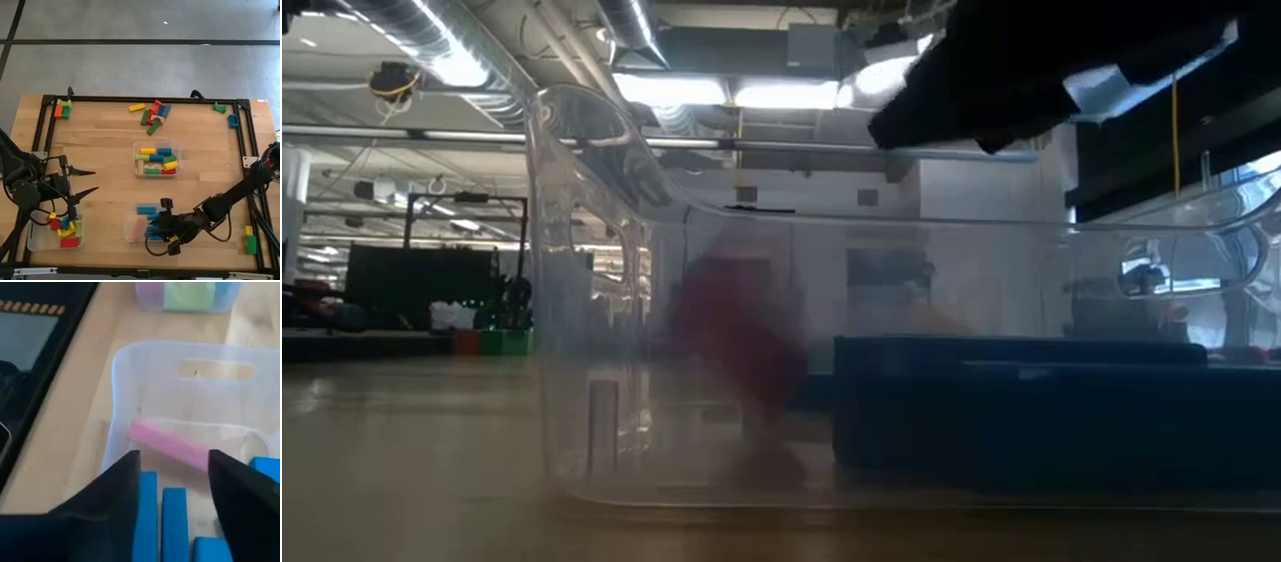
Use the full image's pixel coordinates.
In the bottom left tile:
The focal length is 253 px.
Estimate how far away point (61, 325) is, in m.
0.304
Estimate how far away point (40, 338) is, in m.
0.293
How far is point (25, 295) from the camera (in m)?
0.347
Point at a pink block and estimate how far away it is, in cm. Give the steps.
Position in the image: (170, 444)
Edge pixels: (166, 455), (175, 435)
Size in pixels = sqrt((175 - 166)^2 + (455 - 435)^2) = 22 px
True size ≈ 1.9 cm
Distance = focal length * true size / size in pixels = 253 * 1.9 / 22 = 21.8 cm
